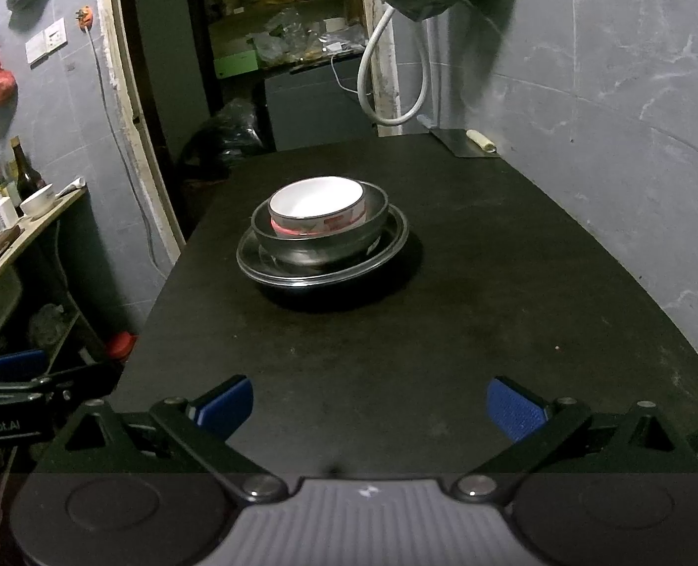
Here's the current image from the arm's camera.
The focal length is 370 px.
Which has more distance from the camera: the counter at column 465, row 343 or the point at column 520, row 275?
point at column 520, row 275
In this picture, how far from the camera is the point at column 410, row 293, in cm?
30.6
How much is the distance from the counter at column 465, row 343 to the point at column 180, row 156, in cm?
198.0
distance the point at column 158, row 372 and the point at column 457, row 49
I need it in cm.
76.1
